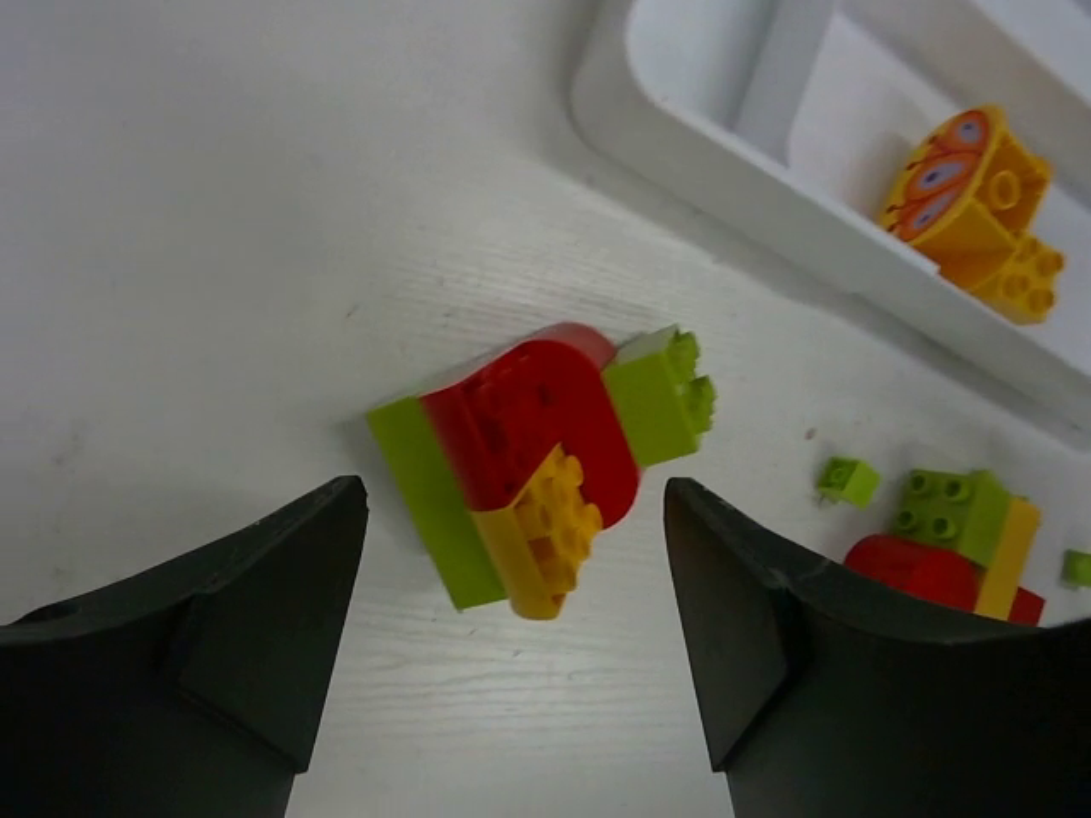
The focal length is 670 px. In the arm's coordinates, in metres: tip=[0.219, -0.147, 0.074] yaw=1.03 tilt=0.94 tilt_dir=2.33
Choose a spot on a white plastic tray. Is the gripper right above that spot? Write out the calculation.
White plastic tray: at (778, 115)
Spot straight below the gripper: (501, 484)
Error right in the picture ≈ 0.100 m
Error up in the picture ≈ 0.115 m
Picture right, in the arm's axes = (cos(yaw), sin(yaw)) = (cos(1.03), sin(1.03)) = (0.515, 0.857)
Picture up, in the arm's axes = (-sin(yaw), cos(yaw)) = (-0.857, 0.515)
Move = error right × picture right + error up × picture up = 0.100 × (0.515, 0.857) + 0.115 × (-0.857, 0.515) = (-0.047, 0.145) m
Target = tip + move = (0.219, -0.147) + (-0.047, 0.145) = (0.172, -0.002) m
Distance to move = √((-0.047)² + 0.145²) = 0.152 m
Lined up (within 0.02 m)? 0.152 ≥ 0.02, so no
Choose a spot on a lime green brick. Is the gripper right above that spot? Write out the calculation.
Lime green brick: at (660, 399)
Spot straight below the gripper: (501, 484)
Error right in the picture ≈ 0.050 m
Error up in the picture ≈ 0.021 m
Picture right, in the arm's axes = (cos(yaw), sin(yaw)) = (cos(1.03), sin(1.03)) = (0.515, 0.857)
Picture up, in the arm's axes = (-sin(yaw), cos(yaw)) = (-0.857, 0.515)
Move = error right × picture right + error up × picture up = 0.050 × (0.515, 0.857) + 0.021 × (-0.857, 0.515) = (0.008, 0.054) m
Target = tip + move = (0.219, -0.147) + (0.008, 0.054) = (0.227, -0.093) m
Distance to move = √(0.008² + 0.054²) = 0.055 m
Lined up (within 0.02 m)? 0.055 ≥ 0.02, so no
